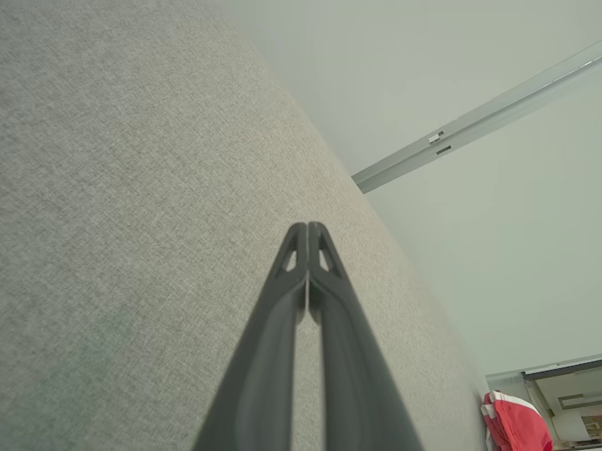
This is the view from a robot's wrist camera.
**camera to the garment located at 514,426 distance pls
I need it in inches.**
17.7in.

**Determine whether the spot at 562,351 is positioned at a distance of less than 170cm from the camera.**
Yep.

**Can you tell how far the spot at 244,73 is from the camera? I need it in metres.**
0.312m.

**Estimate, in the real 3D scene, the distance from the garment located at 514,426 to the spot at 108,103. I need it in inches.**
24.9in.

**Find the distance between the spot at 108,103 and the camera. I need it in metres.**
0.170m.

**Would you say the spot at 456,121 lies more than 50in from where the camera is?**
Nope.

